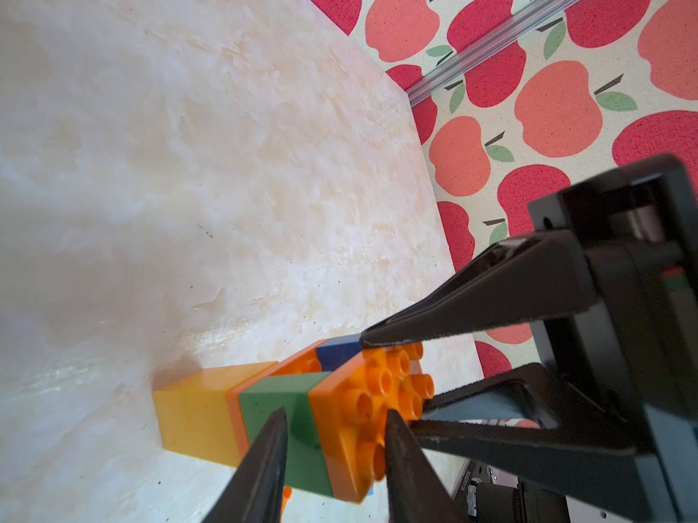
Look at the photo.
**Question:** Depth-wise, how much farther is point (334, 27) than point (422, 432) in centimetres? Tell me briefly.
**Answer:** by 37.9 cm

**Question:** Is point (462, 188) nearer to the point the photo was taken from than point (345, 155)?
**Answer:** no

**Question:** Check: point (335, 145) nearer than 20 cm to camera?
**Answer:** no

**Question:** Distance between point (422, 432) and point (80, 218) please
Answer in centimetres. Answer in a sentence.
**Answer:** My estimate is 20.1 cm.

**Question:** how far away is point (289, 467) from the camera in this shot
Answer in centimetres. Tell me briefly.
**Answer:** Looks like 10.1 cm.

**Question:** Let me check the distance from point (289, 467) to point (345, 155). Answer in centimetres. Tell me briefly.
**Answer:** Close to 37.5 cm.

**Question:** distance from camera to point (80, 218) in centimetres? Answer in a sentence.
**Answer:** The camera is 15.6 cm from point (80, 218).

